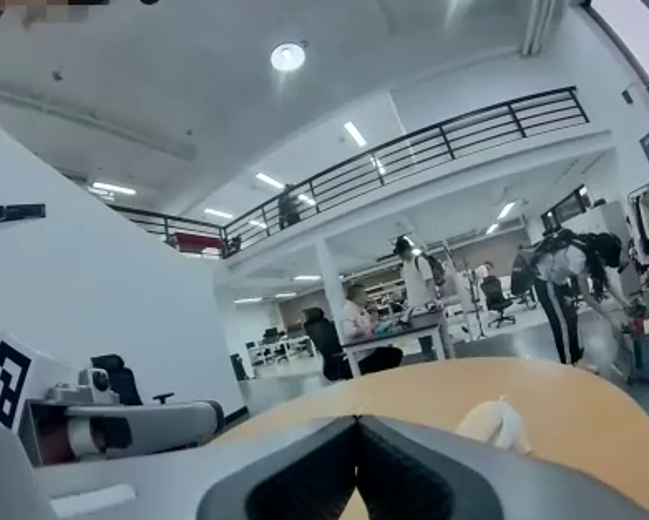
Distance from pixel 419,103 to pixel 321,87? (in feet)
Answer:
6.0 ft
Which of these is closer to the viewer: pixel 336,233 or pixel 510,396?
Answer:
pixel 510,396
Now find how far pixel 276,73 is from pixel 502,333. (in feet)
Answer:
19.1 ft
nearer the camera? pixel 276,73 or pixel 502,333
Answer:
pixel 502,333
